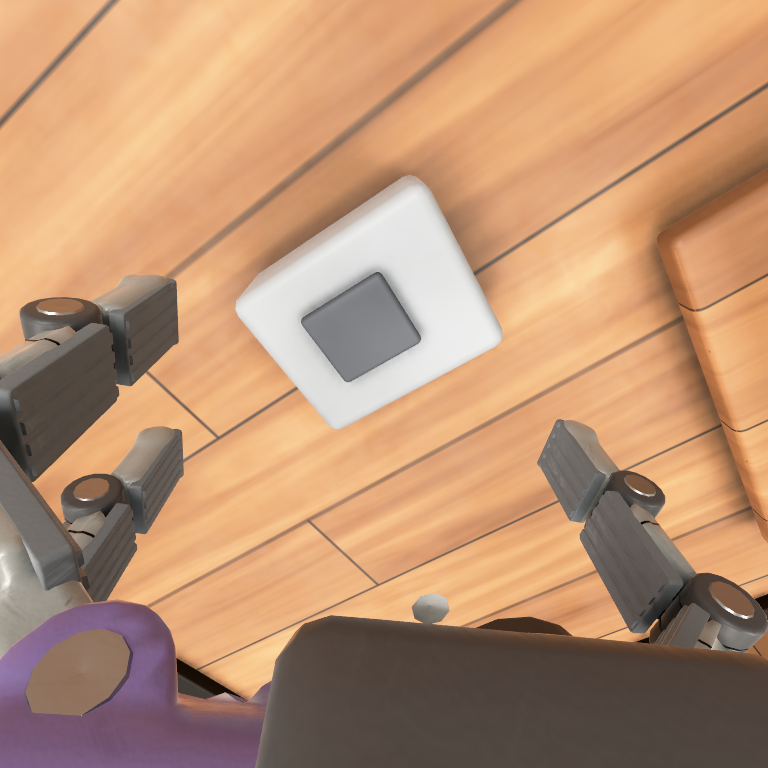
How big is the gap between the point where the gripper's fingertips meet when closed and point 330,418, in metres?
0.12

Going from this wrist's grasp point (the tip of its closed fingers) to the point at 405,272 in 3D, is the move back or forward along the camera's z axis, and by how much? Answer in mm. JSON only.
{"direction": "forward", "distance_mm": 71}

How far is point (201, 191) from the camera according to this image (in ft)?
0.85

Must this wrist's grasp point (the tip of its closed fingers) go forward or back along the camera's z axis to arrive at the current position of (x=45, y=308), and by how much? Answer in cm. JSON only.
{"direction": "back", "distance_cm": 5.9}

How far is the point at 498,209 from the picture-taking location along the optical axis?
0.27 metres

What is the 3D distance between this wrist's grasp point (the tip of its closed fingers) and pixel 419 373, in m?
0.10

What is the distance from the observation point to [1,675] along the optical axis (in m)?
0.04

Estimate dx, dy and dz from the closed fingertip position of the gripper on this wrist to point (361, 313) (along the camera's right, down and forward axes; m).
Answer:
(-0.008, -0.047, 0.074)

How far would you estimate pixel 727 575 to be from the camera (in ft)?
1.46

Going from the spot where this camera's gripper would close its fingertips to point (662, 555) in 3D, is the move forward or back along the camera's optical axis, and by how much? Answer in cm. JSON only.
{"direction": "back", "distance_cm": 4.8}

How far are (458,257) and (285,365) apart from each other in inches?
4.37

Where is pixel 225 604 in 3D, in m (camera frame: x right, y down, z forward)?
(-0.160, 0.223, 0.445)

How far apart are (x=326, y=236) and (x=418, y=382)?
95 millimetres

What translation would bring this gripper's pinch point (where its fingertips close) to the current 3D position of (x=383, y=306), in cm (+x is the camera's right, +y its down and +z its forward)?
(0.4, -5.0, 7.2)

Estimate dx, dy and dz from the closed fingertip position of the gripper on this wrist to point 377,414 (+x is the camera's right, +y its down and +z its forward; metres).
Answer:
(-0.001, 0.013, 0.184)

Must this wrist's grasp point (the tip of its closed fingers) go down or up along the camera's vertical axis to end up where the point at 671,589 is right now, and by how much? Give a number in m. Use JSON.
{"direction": "down", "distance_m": 0.036}

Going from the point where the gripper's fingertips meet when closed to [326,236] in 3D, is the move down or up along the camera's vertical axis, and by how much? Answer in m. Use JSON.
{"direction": "up", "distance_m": 0.088}

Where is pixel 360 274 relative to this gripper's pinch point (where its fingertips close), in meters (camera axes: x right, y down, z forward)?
(-0.008, -0.067, 0.071)

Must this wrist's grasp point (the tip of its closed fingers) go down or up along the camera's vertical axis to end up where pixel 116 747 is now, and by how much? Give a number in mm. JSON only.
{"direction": "down", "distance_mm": 17}

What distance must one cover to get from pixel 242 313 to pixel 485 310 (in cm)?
13.0
